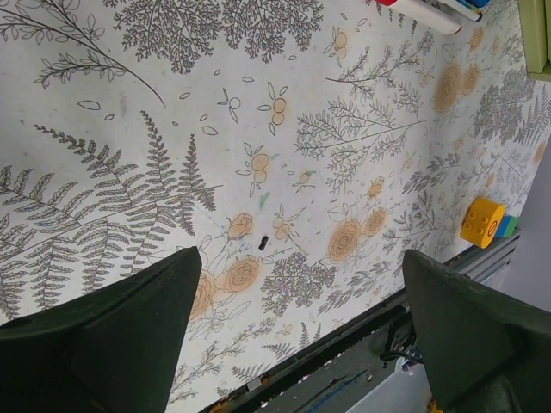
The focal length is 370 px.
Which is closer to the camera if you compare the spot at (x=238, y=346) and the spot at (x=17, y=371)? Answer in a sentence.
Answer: Of the spot at (x=238, y=346) and the spot at (x=17, y=371), the one in front from the camera's view is the spot at (x=17, y=371).
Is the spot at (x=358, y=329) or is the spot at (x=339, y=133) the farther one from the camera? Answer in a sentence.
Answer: Measured from the camera, the farther of the spot at (x=358, y=329) and the spot at (x=339, y=133) is the spot at (x=358, y=329).
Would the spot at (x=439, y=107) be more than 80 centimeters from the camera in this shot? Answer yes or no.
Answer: no
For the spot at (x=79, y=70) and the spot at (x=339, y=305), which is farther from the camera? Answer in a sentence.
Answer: When the spot at (x=79, y=70) and the spot at (x=339, y=305) are compared by camera distance, the farther is the spot at (x=339, y=305).
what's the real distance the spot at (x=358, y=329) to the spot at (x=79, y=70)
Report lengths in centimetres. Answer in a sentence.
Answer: The vector from the spot at (x=358, y=329) to the spot at (x=79, y=70) has a length of 36.6 centimeters.
